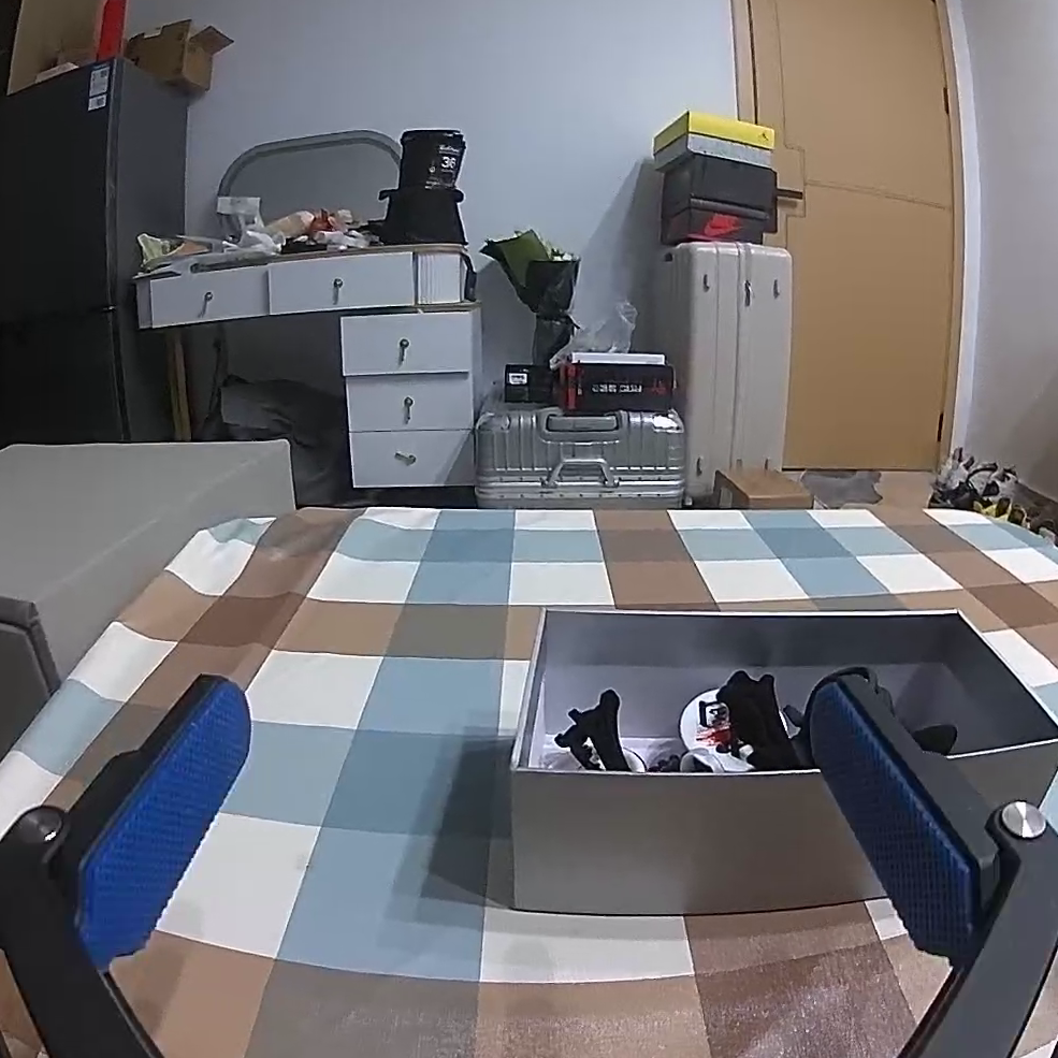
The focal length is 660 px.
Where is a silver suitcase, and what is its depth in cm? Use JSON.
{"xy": [537, 458], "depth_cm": 147.7}
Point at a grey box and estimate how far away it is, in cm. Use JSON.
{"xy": [764, 841], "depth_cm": 16.6}
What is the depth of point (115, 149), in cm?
142.6
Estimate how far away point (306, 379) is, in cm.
205.4
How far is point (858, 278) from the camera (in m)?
2.027
